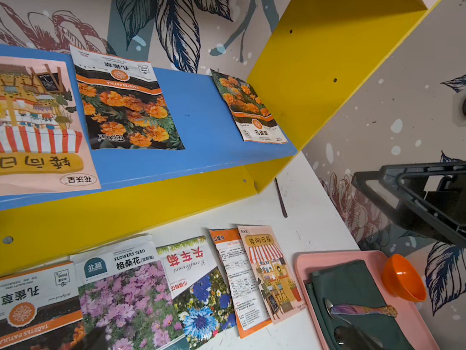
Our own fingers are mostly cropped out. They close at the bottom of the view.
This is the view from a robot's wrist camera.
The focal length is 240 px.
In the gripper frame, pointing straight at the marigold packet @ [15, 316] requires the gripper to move down.
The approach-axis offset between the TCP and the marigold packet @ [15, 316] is 11.9 centimetres.
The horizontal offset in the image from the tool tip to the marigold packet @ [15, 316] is 23.1 centimetres left.
